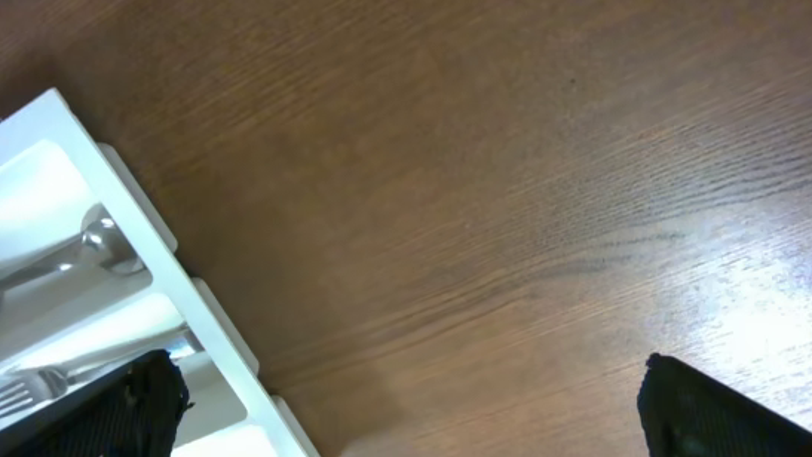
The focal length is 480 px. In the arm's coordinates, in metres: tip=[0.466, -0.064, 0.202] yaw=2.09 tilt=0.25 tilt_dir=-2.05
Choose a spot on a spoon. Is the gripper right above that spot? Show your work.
Spoon: pixel (27, 275)
Where the gripper would land: (457, 183)
Error right in the picture ≈ -0.304 m
Error up in the picture ≈ -0.073 m
Picture right, in the arm's axes = (cos(yaw), sin(yaw)) = (cos(2.09), sin(2.09)) = (-0.496, 0.868)
Picture up, in the arm's axes = (-sin(yaw), cos(yaw)) = (-0.868, -0.496)
Move = error right * picture right + error up * picture up = -0.304 * (-0.496, 0.868) + (-0.073) * (-0.868, -0.496) = (0.214, -0.228) m
Target = tip + move = (0.466, -0.064) + (0.214, -0.228) = (0.680, -0.292) m
Length of the move = sqrt(0.214^2 + (-0.228)^2) = 0.313 m
Lined up (within 0.02 m)? 0.313 >= 0.02, so no
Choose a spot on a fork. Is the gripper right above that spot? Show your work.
Fork: pixel (40, 379)
Where the gripper would land: (457, 183)
Error right in the picture ≈ -0.295 m
Error up in the picture ≈ -0.147 m
Picture right, in the arm's axes = (cos(yaw), sin(yaw)) = (cos(2.09), sin(2.09)) = (-0.496, 0.868)
Picture up, in the arm's axes = (-sin(yaw), cos(yaw)) = (-0.868, -0.496)
Move = error right * picture right + error up * picture up = -0.295 * (-0.496, 0.868) + (-0.147) * (-0.868, -0.496) = (0.274, -0.183) m
Target = tip + move = (0.466, -0.064) + (0.274, -0.183) = (0.740, -0.247) m
Length of the move = sqrt(0.274^2 + (-0.183)^2) = 0.329 m
Lined up (within 0.02 m)? 0.329 >= 0.02, so no
